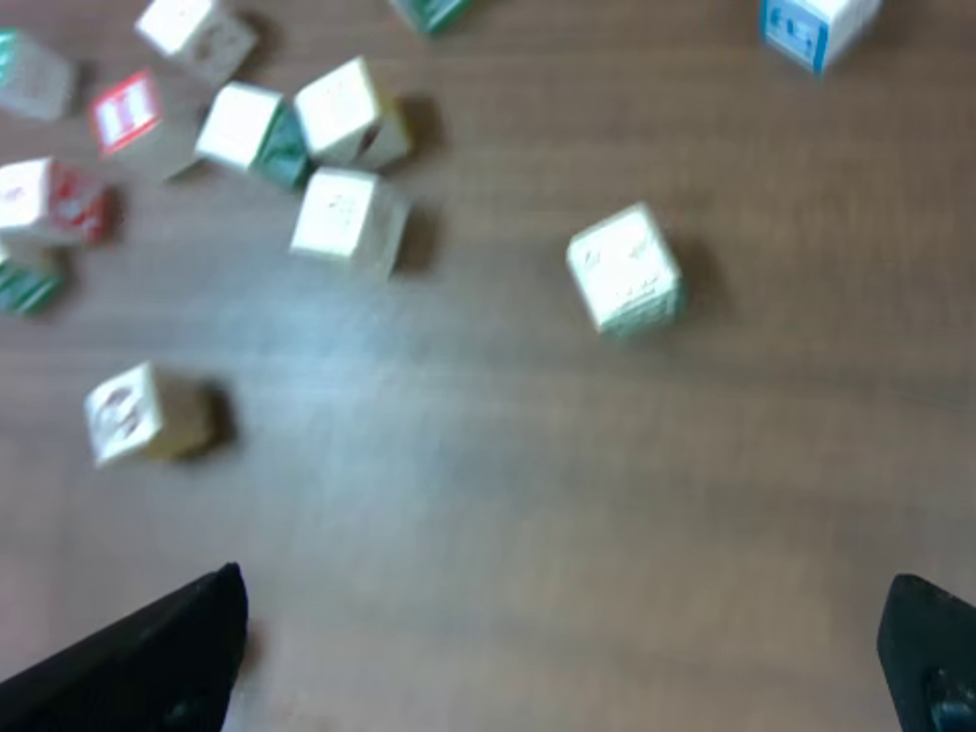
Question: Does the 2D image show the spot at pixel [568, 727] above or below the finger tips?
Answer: below

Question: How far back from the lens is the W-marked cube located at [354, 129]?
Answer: about 0.258 m

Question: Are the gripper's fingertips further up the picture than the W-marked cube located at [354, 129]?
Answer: no

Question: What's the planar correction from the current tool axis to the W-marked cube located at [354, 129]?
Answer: 0.083 m left, 0.048 m up

